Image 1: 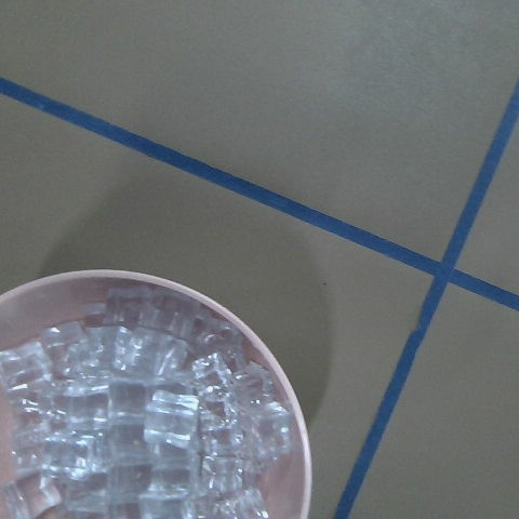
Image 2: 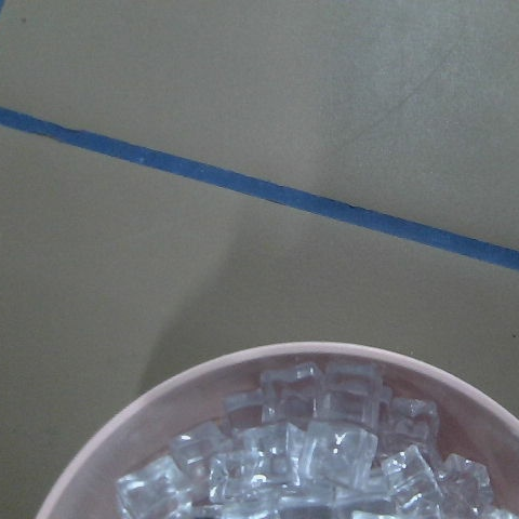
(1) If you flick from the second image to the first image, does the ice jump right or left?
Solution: left
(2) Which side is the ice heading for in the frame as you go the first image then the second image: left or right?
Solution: right
